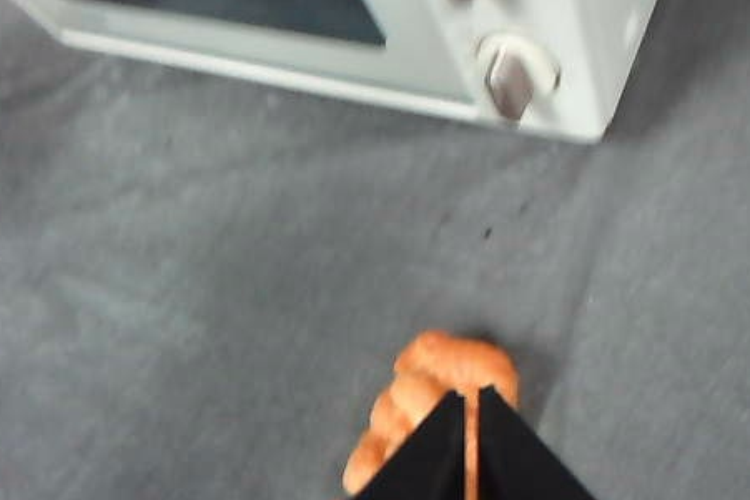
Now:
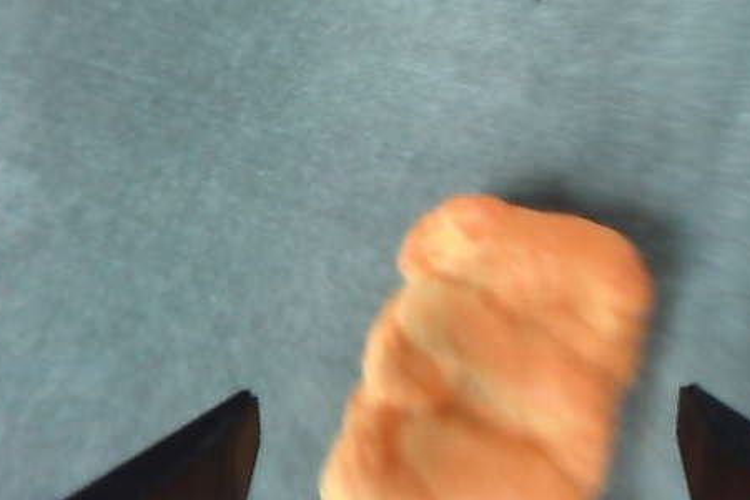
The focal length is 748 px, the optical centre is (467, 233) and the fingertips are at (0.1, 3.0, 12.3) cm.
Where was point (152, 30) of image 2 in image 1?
[278, 248]
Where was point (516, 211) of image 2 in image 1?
[452, 338]
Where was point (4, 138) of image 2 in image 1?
[190, 304]
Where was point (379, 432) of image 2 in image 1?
[374, 446]
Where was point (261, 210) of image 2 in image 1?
[328, 344]
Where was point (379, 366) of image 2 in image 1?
[378, 417]
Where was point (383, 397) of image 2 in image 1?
[378, 431]
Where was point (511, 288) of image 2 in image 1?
[445, 377]
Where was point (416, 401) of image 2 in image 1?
[392, 433]
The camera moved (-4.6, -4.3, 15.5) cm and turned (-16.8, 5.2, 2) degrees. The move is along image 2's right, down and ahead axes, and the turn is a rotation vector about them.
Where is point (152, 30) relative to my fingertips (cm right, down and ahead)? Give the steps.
Same point in image 1: (278, 248)
Lens distortion: small
Without the rotation = (278, 248) rotated by (16.8, -5.2, -2) degrees = (191, 29)
Shift in x = 191 - 152 = 39 px
Pixels from centre = 191 - 467 = -276 px
Depth = (focal length * move right - pixels from centre * move ahead) / shift = (748 * (-4.6) - (-276) * 15.5) / 39 = (-3440.8 - (-4278)) / 39 = 837.2 / 39 = 21.5 cm
Right of the camera = (x - centre x) * depth / focal length = (152 - 467) * 21.5 / 748 = -9.1 cm
Down from the camera = (y - centre y) * depth / focal length = (30 - 233) * 21.5 / 748 = -5.8 cm
From the fingertips = (right, down, depth) - fingertips = (-9.1, -5.8, 21.5) - (0.1, 3.0, 12.3) = (-9.2, -8.8, 9.2) cm
Would the fingertips close on that exact spot? no
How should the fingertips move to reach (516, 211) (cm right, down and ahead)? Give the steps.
Same point in image 1: (452, 338)
Lens distortion: small
Without the rotation = (452, 338) rotated by (16.8, -5.2, -2) degrees = (383, 119)
Shift in x = 383 - 516 = -133 px
Pixels from centre = 383 - 467 = -84 px
Depth = (focal length * move right - pixels from centre * move ahead) / shift = (748 * (-4.6) - (-84) * 15.5) / (-133) = (-3440.8 - (-1302)) / (-133) = -2138.8 / (-133) = 16.1 cm
Right of the camera = (x - centre x) * depth / focal length = (516 - 467) * 16.1 / 748 = 1.1 cm
Down from the camera = (y - centre y) * depth / focal length = (211 - 233) * 16.1 / 748 = -0.5 cm
From the fingertips = (right, down, depth) - fingertips = (1.1, -0.5, 16.1) - (0.1, 3.0, 12.3) = (1.0, -3.5, 3.8) cm
Would the fingertips close on that exact spot? no
